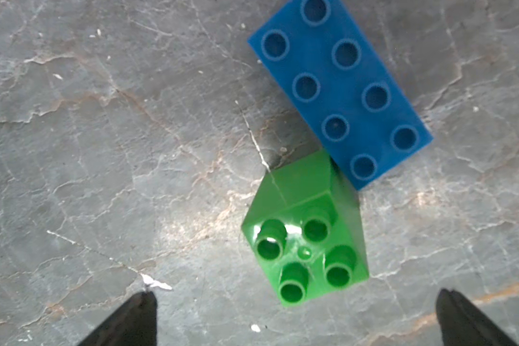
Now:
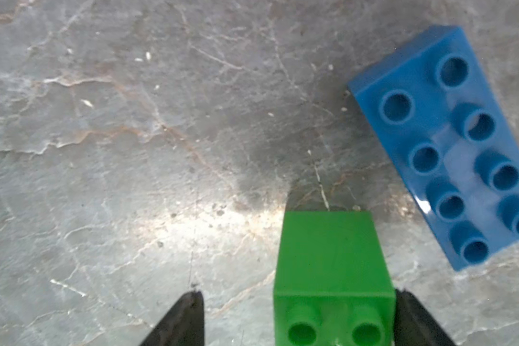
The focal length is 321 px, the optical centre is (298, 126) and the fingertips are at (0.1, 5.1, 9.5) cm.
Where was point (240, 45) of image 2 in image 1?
[168, 15]
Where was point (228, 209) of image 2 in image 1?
[177, 158]
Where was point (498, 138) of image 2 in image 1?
[364, 63]
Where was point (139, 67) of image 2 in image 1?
[93, 42]
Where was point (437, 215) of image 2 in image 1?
[324, 136]
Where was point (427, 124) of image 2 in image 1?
[302, 57]
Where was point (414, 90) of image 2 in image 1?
[286, 28]
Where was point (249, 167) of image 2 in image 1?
[189, 120]
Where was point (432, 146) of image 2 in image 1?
[309, 76]
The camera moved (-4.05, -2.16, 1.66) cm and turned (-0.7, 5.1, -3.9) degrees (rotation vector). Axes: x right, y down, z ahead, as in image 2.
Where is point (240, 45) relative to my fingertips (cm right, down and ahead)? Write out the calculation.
Match in image 1: (168, 15)
Lens distortion: small
Without the rotation = (168, 15) rotated by (0.7, -5.1, 3.9) degrees = (141, -4)
Parallax in x = 141 − 240 = -99 px
Pixels from centre = 141 − 298 = -157 px
Depth = (focal length × move right − pixels from centre × move ahead) ÷ parallax = (321 × (-4.05) − (-157) × 1.66) ÷ (-99) = (-1300.05 − (-260.62)) ÷ (-99) = -1039.43 ÷ (-99) = 10.5 cm
Right of the camera = (x − centre x) × depth ÷ focal length = (240 − 298) × 10.5 ÷ 321 = -1.9 cm
Down from the camera = (y − centre y) × depth ÷ focal length = (45 − 126) × 10.5 ÷ 321 = -2.6 cm
From the fingertips = (right, down, depth) − fingertips = (-1.9, -2.6, 10.5) − (0.1, 5.1, 9.5) = (-2.0, -7.7, 1.0) cm
Between the fingers? no
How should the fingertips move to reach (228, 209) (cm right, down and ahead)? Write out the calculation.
Match in image 1: (177, 158)
Lens distortion: small
Without the rotation = (177, 158) rotated by (0.7, -5.1, 3.9) degrees = (141, 146)
Parallax in x = 141 − 228 = -87 px
Pixels from centre = 141 − 298 = -157 px
Depth = (focal length × move right − pixels from centre × move ahead) ÷ parallax = (321 × (-4.05) − (-157) × 1.66) ÷ (-87) = (-1300.05 − (-260.62)) ÷ (-87) = -1039.43 ÷ (-87) = 11.9 cm
Right of the camera ≈ -2.6 cm
Down from the camera ≈ 2.9 cm
From the fingertips = (right, down, depth) − fingertips = (-2.6, 2.9, 11.9) − (0.1, 5.1, 9.5) = (-2.7, -2.2, 2.4) cm
Between the fingers? no
